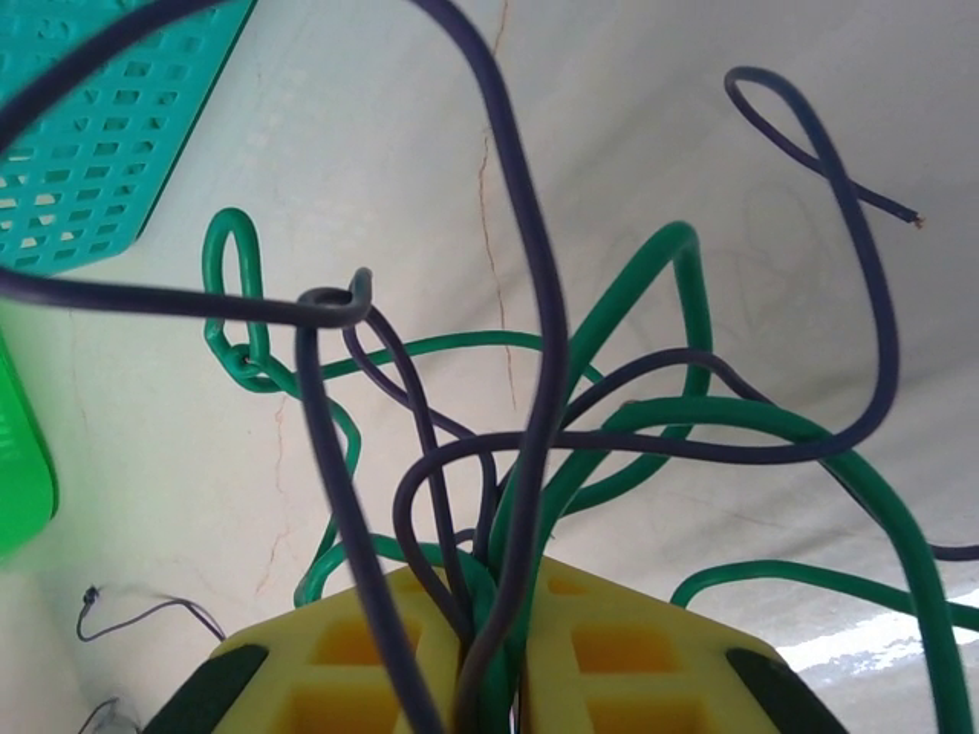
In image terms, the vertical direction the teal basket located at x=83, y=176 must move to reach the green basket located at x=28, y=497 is down.
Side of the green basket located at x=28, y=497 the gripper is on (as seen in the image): right
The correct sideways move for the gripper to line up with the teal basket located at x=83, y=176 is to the left.
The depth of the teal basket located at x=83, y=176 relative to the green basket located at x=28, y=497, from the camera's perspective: closer.
